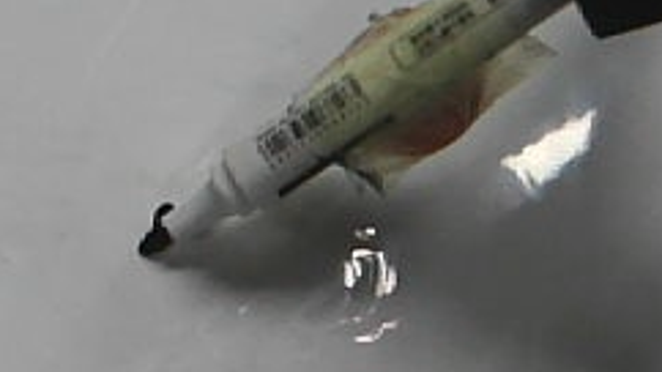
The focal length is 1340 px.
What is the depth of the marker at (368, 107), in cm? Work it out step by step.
Actual size ≈ 1.8 cm
Edge pixels: (334, 60), (387, 133)
Size in the image = √((387 − 334)² + (133 − 60)²) = 90 px
Distance from the camera = focal length × actual size / size in the image = 1340 × 1.8 / 90 = 26.8 cm
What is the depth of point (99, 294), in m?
0.276
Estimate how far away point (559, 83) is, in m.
0.348
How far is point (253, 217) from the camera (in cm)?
29.8
